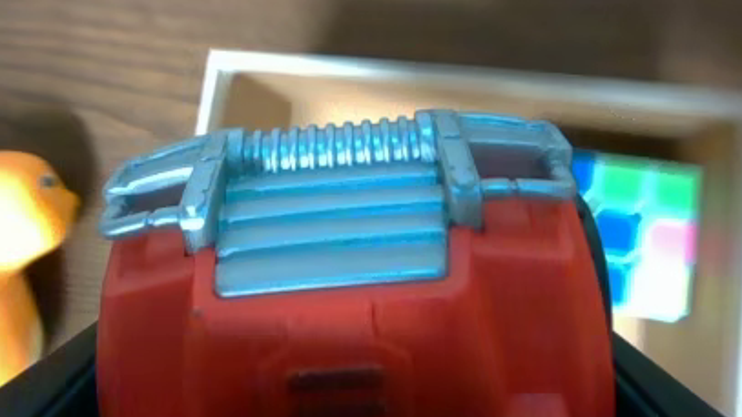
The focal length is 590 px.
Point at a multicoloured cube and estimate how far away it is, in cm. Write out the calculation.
Pixel: (638, 192)
Edges: (627, 313), (637, 159)
Apparent span = sqrt((637 - 627)**2 + (313 - 159)**2) = 154 px
Physical span ~ 5.8 cm
Depth = focal length * physical span / apparent span = 590 * 5.8 / 154 = 22.2 cm
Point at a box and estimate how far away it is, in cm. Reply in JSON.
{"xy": [731, 301], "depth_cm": 26.6}
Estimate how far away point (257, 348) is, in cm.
6.3
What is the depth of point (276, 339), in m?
0.063
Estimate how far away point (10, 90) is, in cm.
34.4
